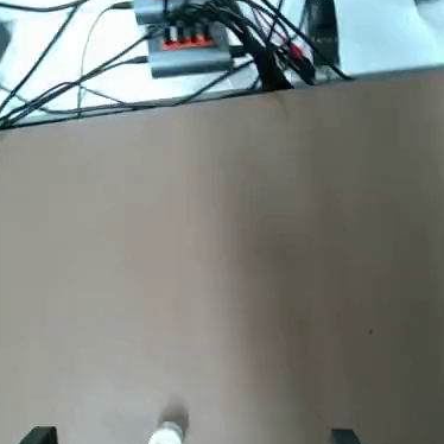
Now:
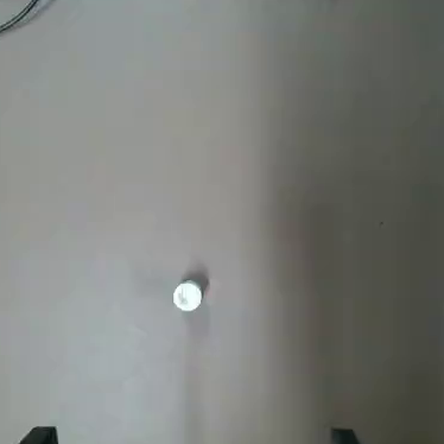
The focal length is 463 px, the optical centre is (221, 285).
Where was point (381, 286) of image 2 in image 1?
[381, 401]
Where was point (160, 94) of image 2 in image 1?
[115, 225]
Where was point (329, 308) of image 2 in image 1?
[327, 433]
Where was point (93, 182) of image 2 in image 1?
[50, 325]
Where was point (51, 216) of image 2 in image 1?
[7, 368]
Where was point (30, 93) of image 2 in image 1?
out of view
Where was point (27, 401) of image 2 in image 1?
out of view
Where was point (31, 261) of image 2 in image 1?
out of view
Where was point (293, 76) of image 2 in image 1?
[253, 190]
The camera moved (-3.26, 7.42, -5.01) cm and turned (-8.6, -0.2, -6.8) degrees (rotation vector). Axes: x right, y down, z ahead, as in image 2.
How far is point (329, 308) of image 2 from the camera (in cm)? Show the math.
Same point in image 1: (327, 433)
Lens distortion: small
Without the rotation = (327, 433) rotated by (8.6, 0.2, 6.8) degrees = (311, 371)
Shift in y = 371 − 308 = 63 px
Pixels from centre = 371 − 285 = 86 px
Depth = (focal length × move down − pixels from centre × move ahead) ÷ shift = (463 × 7.42 − 86 × (-5.01)) ÷ 63 = (3435.46 − (-430.86)) ÷ 63 = 3866.32 ÷ 63 = 61.4 cm
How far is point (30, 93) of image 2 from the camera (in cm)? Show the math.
Same point in image 1: out of view, so can't triangulate
Estimated depth ≈ 56.9 cm
